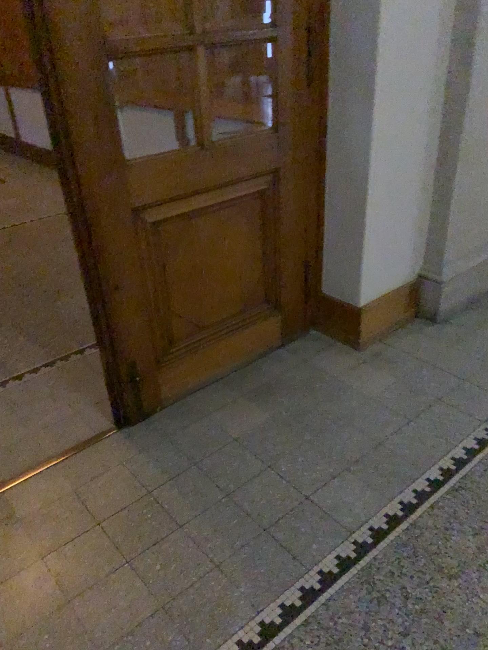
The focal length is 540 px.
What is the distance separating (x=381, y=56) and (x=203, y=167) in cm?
83

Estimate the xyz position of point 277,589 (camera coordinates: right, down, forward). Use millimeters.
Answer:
(101, 803, 1593)

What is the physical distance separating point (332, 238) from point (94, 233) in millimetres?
1207

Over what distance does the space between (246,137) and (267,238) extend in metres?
0.47

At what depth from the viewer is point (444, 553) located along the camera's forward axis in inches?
65.6

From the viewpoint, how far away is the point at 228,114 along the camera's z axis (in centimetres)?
349

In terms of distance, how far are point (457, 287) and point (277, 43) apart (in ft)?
5.09

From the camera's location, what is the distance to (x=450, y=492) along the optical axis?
1.86 m

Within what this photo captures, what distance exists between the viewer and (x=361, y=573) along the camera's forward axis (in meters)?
1.63

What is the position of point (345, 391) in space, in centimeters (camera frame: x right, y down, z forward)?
(46, 33, 241)

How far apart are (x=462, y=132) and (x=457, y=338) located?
993 millimetres

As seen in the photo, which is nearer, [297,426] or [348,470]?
[348,470]

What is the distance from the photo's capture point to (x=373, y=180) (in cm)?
237

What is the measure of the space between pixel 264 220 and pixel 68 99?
1011 millimetres

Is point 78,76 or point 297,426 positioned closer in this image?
point 78,76

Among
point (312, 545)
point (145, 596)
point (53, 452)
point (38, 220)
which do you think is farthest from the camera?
point (38, 220)

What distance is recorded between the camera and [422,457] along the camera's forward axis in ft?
6.64

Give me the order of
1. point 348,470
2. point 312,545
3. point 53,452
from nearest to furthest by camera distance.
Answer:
point 312,545 → point 348,470 → point 53,452

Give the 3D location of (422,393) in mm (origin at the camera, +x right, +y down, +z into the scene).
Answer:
(785, 332, 2361)

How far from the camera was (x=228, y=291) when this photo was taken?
94.6 inches

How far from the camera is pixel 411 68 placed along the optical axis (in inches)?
90.0

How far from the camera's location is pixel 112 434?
224cm

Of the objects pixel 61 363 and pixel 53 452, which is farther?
pixel 61 363
